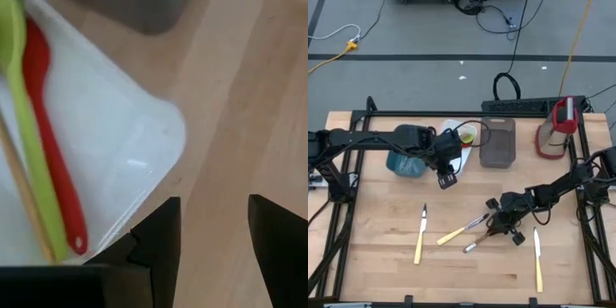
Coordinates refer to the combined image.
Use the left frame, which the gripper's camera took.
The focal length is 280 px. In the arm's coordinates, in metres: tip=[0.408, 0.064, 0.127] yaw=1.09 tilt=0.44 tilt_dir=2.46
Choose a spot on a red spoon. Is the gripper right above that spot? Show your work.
Red spoon: pixel (52, 153)
Spot straight below the gripper: (185, 192)
Offset right in the image ≈ -0.102 m
Offset up in the image ≈ 0.030 m
Image right, in the arm's axes = (cos(yaw), sin(yaw)) = (cos(1.09), sin(1.09)) = (0.462, 0.887)
Image up, in the arm's axes = (-sin(yaw), cos(yaw)) = (-0.887, 0.462)
Move = offset right × image right + offset up × image up = -0.102 × (0.462, 0.887) + 0.030 × (-0.887, 0.462) = (-0.074, -0.077) m
Target = tip + move = (0.408, 0.064) + (-0.074, -0.077) = (0.334, -0.013) m
Distance to move = √((-0.074)² + (-0.077)²) = 0.107 m
Lined up (within 0.02 m)? 0.107 ≥ 0.02, so no
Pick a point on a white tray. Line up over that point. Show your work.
White tray: pixel (125, 145)
Spot straight below the gripper: (185, 192)
Offset right in the image ≈ -0.052 m
Offset up in the image ≈ 0.039 m
Image right, in the arm's axes = (cos(yaw), sin(yaw)) = (cos(1.09), sin(1.09)) = (0.462, 0.887)
Image up, in the arm's axes = (-sin(yaw), cos(yaw)) = (-0.887, 0.462)
Move = offset right × image right + offset up × image up = -0.052 × (0.462, 0.887) + 0.039 × (-0.887, 0.462) = (-0.059, -0.028) m
Target = tip + move = (0.408, 0.064) + (-0.059, -0.028) = (0.349, 0.036) m
Distance to move = √((-0.059)² + (-0.028)²) = 0.065 m
Lined up before the move (within 0.02 m)? 0.065 ≥ 0.02, so no
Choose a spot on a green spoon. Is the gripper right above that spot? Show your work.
Green spoon: pixel (22, 120)
Spot straight below the gripper: (185, 192)
Offset right in the image ≈ -0.118 m
Offset up in the image ≈ 0.051 m
Image right, in the arm's axes = (cos(yaw), sin(yaw)) = (cos(1.09), sin(1.09)) = (0.462, 0.887)
Image up, in the arm's axes = (-sin(yaw), cos(yaw)) = (-0.887, 0.462)
Move = offset right × image right + offset up × image up = -0.118 × (0.462, 0.887) + 0.051 × (-0.887, 0.462) = (-0.100, -0.081) m
Target = tip + move = (0.408, 0.064) + (-0.100, -0.081) = (0.308, -0.017) m
Distance to move = √((-0.100)² + (-0.081)²) = 0.129 m
Lined up (within 0.02 m)? 0.129 ≥ 0.02, so no
